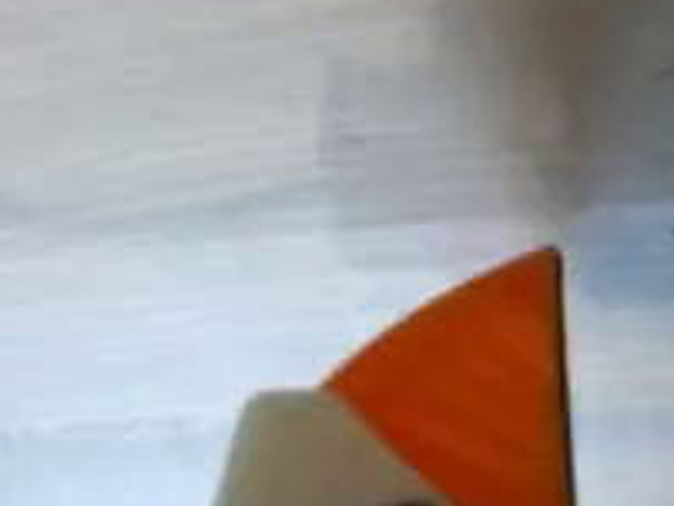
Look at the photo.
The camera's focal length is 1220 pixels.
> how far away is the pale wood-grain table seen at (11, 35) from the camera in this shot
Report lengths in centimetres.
19.1 cm
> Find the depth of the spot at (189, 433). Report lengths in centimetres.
25.7 cm
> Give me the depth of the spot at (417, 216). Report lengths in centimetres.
20.1 cm
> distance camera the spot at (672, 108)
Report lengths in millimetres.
174 mm
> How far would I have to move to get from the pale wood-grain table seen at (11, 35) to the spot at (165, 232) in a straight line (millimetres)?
42 mm
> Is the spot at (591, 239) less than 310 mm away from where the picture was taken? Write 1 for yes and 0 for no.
1
